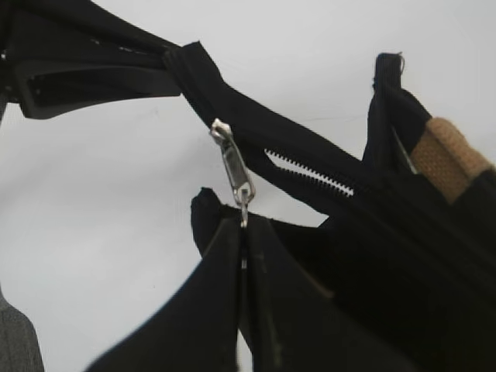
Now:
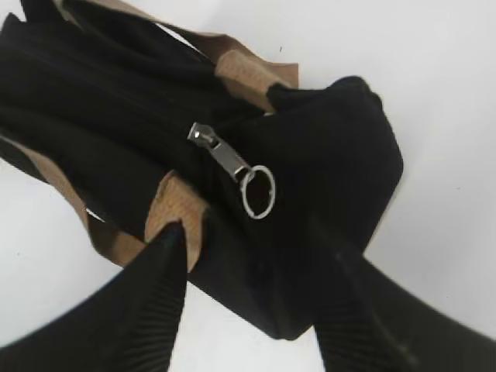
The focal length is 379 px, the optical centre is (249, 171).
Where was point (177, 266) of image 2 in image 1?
on the gripper
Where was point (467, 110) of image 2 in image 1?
out of view
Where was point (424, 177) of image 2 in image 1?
out of view
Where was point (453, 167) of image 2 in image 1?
out of view
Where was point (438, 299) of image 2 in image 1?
out of view
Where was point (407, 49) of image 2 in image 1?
out of view
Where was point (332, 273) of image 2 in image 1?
on the gripper
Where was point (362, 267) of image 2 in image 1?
on the gripper
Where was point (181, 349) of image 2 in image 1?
out of view
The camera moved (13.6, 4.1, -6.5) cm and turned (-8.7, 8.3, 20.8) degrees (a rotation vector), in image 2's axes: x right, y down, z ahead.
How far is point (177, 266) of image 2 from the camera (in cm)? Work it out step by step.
Same point in image 1: it moves with the camera, so can't triangulate
Depth ≈ 10.3 cm
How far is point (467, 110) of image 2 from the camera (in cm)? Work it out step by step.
Same point in image 1: out of view, so can't triangulate
Depth ≈ 29.9 cm
